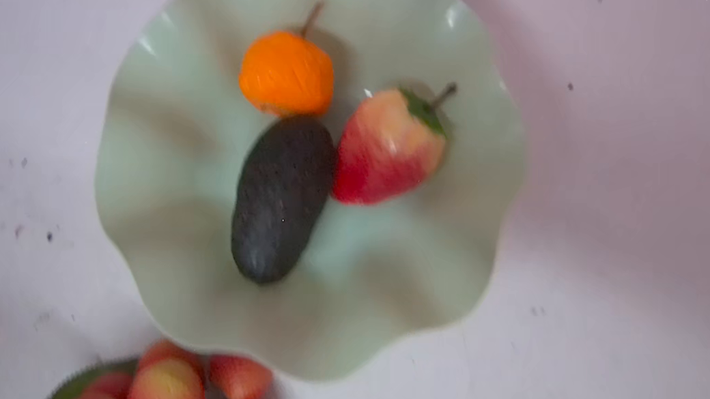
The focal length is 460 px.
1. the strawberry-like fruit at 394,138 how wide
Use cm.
~6 centimetres
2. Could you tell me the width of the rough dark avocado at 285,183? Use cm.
~5 centimetres
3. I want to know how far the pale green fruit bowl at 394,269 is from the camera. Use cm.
~26 centimetres
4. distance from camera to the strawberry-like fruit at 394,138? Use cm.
~25 centimetres
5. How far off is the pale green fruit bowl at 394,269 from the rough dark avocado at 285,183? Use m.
~0.08 metres
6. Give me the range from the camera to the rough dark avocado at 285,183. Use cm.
~25 centimetres
